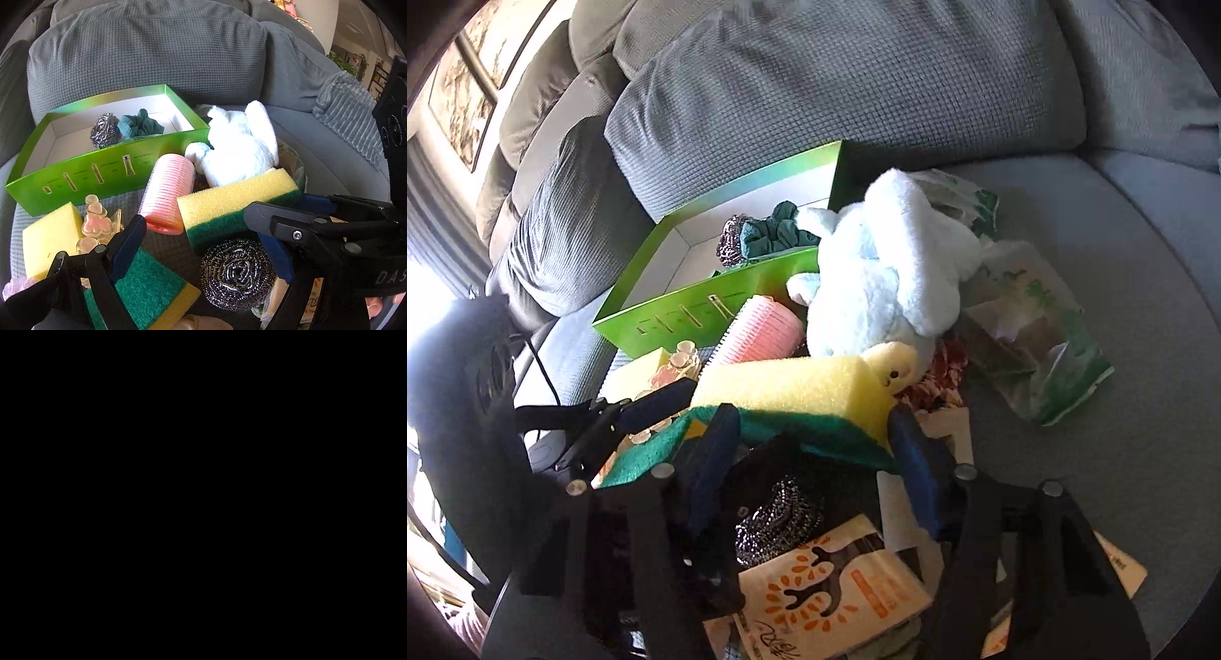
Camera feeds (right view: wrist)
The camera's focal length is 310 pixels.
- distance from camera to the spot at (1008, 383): 13.4 cm
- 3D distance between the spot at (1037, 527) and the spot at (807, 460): 10.6 cm
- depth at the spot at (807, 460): 13.8 cm
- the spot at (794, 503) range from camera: 11.9 cm
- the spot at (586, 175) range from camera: 38.6 cm
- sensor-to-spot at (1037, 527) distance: 5.2 cm
